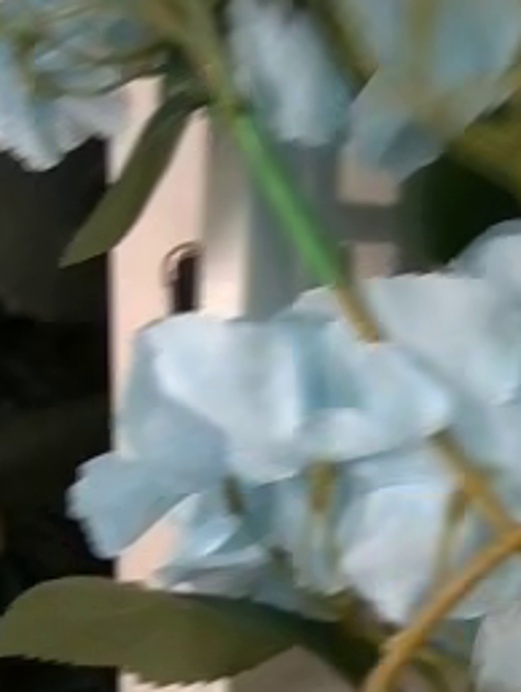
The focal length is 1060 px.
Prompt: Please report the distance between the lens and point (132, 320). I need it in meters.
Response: 0.452 meters

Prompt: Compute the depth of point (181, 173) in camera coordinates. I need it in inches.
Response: 16.7 inches

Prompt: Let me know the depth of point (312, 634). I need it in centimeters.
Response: 22.8 centimeters

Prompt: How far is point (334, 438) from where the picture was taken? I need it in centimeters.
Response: 18.5 centimeters

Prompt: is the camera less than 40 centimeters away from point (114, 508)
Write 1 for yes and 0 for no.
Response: 1

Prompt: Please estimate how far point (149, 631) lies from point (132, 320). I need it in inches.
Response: 9.3 inches

